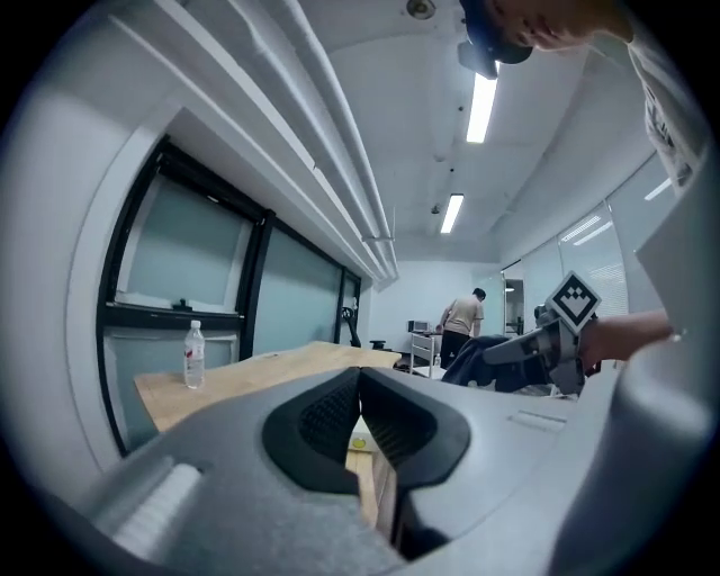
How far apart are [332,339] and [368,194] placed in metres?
2.16

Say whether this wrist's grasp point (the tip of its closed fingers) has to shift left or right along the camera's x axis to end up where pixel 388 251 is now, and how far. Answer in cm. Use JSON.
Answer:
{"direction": "right", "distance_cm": 46.6}

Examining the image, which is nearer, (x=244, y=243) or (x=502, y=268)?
(x=244, y=243)

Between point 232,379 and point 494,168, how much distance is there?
385.0cm

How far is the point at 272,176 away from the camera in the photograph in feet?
3.02

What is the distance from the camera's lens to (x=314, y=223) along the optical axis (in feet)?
4.76

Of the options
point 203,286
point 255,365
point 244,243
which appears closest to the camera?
point 255,365

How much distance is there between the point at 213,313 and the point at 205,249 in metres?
0.41

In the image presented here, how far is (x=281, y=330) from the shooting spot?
5.085ft

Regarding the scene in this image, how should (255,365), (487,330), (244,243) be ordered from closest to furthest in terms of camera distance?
(255,365), (244,243), (487,330)

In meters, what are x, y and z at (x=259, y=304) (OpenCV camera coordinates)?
(-0.832, 0.170, 1.285)

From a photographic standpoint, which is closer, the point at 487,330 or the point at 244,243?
the point at 244,243

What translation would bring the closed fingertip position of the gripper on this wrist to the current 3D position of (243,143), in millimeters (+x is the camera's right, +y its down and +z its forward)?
(-645, -827, 550)

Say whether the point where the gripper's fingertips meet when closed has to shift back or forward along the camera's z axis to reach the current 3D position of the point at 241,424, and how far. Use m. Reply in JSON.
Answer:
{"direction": "back", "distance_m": 0.066}

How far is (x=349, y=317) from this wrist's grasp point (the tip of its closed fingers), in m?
2.12

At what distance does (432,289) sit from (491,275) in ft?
5.58

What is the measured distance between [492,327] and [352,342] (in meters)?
3.74

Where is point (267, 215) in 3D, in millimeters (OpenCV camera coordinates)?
(-737, -547, 1203)

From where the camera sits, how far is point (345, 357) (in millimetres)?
1137

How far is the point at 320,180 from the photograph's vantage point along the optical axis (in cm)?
123.0

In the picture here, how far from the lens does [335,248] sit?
2.04 meters

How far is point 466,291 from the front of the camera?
392.9 centimetres

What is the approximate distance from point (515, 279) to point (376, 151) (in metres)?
4.63

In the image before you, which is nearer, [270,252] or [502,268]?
[270,252]

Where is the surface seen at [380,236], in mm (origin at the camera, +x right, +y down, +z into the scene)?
(268, -600, 2100)

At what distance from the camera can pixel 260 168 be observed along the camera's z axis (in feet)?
2.67

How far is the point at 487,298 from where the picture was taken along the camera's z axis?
3.76 m
